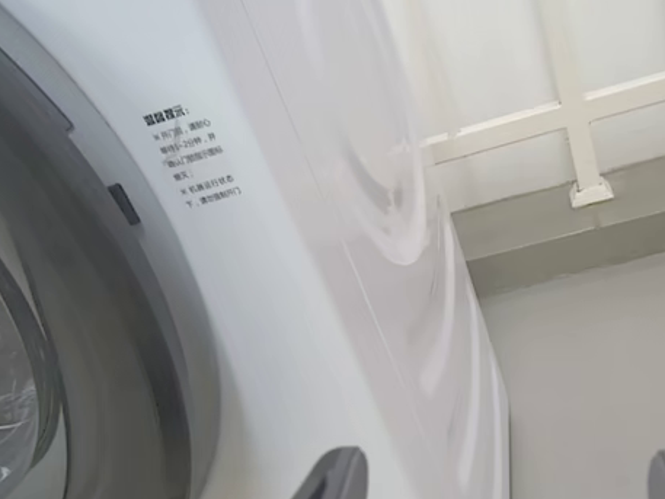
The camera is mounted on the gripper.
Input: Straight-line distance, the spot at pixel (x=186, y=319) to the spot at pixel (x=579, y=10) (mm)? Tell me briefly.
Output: Just about 1132 millimeters.
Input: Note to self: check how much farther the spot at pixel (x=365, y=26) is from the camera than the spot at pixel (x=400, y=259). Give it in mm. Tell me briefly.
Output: 93 millimeters more distance.
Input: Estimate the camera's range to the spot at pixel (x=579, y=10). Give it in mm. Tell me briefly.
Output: Depth: 1302 millimeters.
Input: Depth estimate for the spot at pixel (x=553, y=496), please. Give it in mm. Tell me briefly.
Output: 741 millimeters, roughly.
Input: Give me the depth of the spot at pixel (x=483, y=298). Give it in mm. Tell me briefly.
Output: It's about 1268 millimeters away.
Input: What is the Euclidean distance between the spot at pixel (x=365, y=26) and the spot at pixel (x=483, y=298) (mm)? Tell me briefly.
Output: ~698 millimeters
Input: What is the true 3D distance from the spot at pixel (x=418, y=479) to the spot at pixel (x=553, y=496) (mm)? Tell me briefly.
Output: About 366 millimeters, straight-line.
